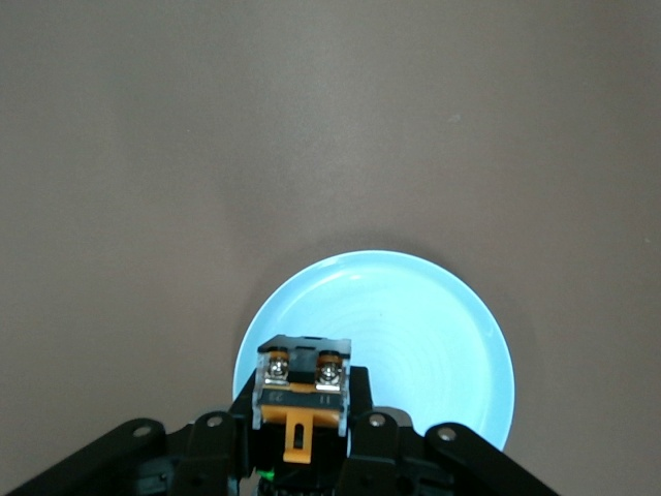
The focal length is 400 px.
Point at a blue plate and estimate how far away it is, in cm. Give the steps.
Location: (425, 331)
Opposite edges: (256, 314), (511, 362)
Size in pixels = sqrt((511 - 256)^2 + (362 - 314)^2) = 259 px
True size ≈ 17.5 cm
Distance from the camera = focal length * true size / size in pixels = 400 * 17.5 / 259 = 27.0 cm
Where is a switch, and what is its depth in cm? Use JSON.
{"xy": [303, 392], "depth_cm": 13.0}
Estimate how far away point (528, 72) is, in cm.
29.4
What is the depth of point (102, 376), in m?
0.28
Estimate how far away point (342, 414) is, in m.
0.12
